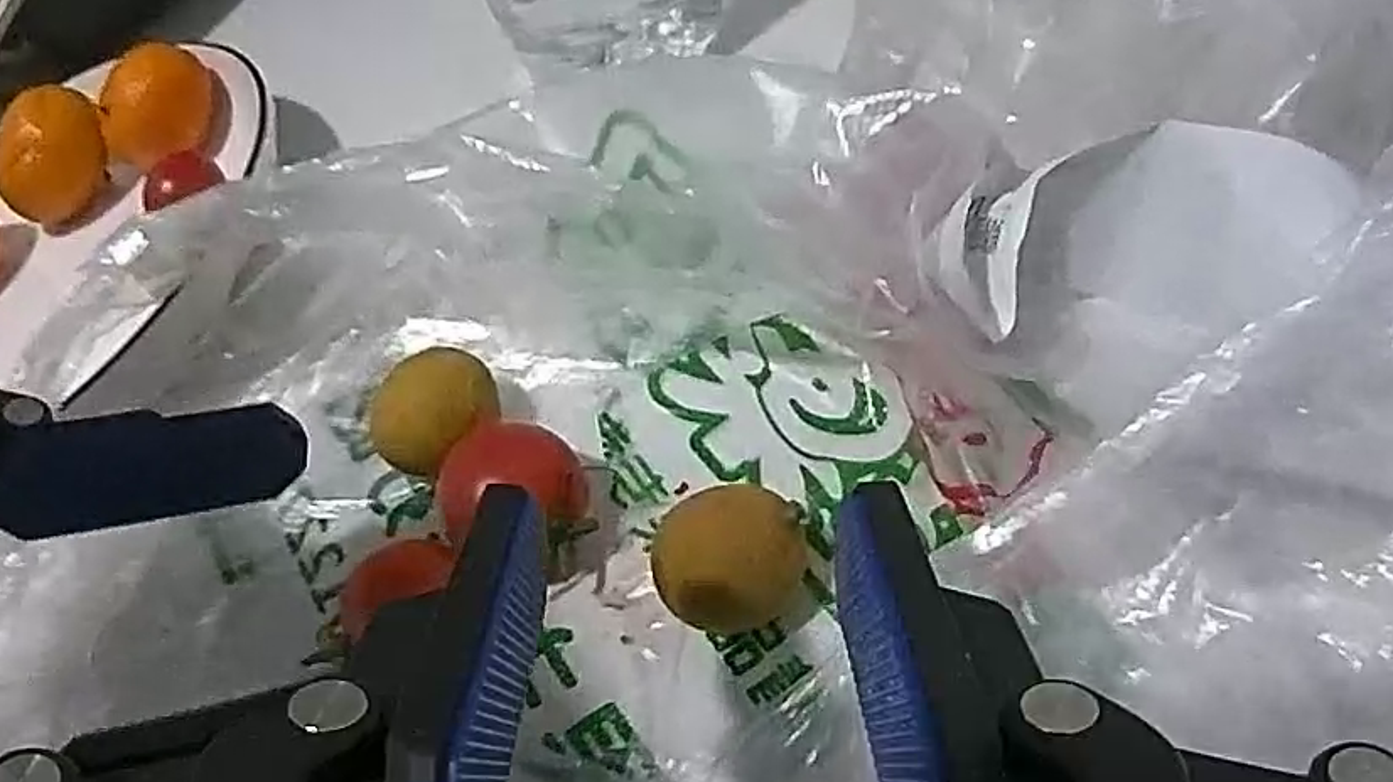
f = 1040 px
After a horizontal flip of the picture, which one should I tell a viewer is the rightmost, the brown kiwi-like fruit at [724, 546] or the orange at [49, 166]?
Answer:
The orange.
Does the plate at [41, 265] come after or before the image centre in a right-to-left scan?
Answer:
After.
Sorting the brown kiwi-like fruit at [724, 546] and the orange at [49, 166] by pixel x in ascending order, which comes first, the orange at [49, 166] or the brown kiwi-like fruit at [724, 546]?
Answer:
The orange.
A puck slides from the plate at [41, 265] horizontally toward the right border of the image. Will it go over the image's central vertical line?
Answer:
Yes.
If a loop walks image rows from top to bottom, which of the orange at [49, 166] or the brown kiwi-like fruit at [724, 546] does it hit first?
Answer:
The orange.
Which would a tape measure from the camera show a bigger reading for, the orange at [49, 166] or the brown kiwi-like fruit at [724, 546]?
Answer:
The orange.
